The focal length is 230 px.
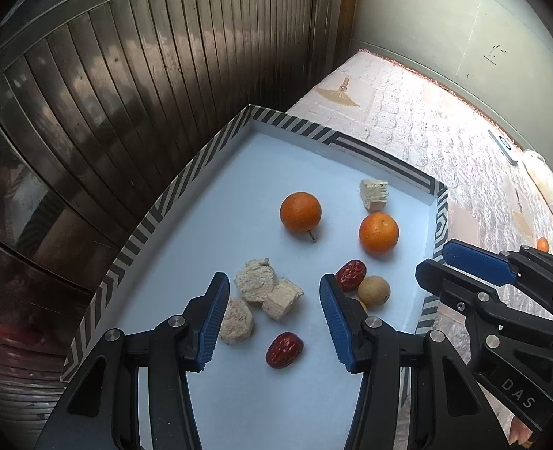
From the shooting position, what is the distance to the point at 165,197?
0.540ft

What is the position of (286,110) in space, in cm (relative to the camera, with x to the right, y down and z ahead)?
(2.7, -30.2, 54.1)

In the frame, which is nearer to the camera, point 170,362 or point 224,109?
point 170,362

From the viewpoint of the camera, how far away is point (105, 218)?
203 mm

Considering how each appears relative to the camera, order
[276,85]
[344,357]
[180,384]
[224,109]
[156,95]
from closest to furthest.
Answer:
1. [180,384]
2. [344,357]
3. [156,95]
4. [224,109]
5. [276,85]

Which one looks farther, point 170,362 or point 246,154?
point 246,154

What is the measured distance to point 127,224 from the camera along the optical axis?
0.24 meters

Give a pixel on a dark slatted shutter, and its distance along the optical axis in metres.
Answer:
(112, 115), 0.162 metres

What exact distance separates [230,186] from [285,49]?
1.280 feet

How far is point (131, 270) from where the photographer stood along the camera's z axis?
0.502ft

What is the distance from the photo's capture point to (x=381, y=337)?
67 mm

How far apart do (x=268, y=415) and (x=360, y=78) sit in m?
0.50

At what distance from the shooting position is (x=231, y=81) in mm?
304

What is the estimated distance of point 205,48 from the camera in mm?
218

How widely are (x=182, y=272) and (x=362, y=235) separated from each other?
0.15 metres

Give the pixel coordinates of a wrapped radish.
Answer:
(547, 184)

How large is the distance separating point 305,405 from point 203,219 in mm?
176

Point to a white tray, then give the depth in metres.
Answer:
(203, 221), 0.192 metres

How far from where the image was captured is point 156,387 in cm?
4.4

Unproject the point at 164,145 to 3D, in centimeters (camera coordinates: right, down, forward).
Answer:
(-14.5, -10.4, 25.4)
